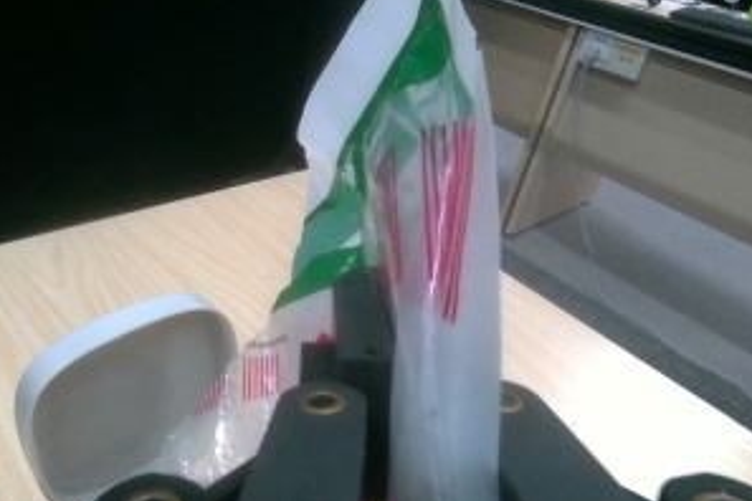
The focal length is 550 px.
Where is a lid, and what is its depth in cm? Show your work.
Pixel: (125, 398)
Opposite edges: (26, 451), (235, 335)
Span in pixels = √((235 − 26)² + (451 − 335)²) = 239 px
Physical span ≈ 7.4 cm
Depth = focal length × physical span ÷ span in pixels = 550 × 7.4 ÷ 239 = 17.0 cm
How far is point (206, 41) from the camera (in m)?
0.775
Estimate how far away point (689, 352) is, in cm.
148.7
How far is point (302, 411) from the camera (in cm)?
7.1
